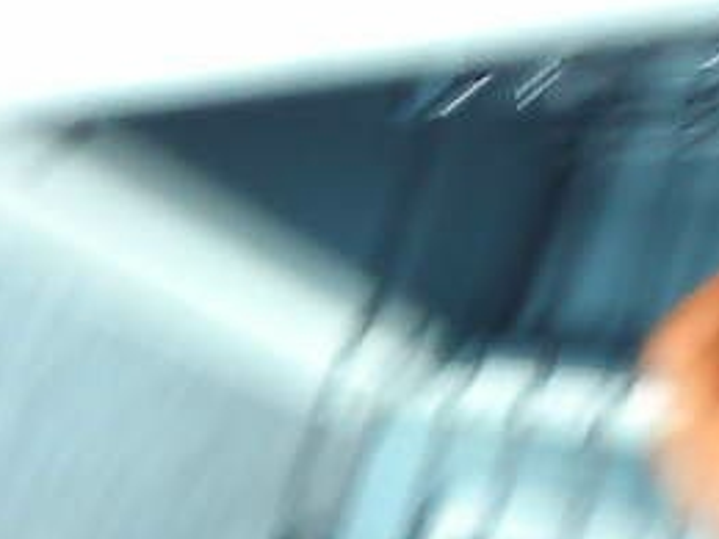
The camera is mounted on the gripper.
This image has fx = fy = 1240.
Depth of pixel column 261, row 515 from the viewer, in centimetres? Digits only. 43.7
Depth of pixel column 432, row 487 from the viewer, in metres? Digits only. 0.379
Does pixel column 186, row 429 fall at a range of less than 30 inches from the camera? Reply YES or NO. YES
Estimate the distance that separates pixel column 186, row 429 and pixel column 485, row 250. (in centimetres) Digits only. 19.1
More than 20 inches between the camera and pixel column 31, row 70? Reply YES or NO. NO
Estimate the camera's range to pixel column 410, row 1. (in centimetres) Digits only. 11.1
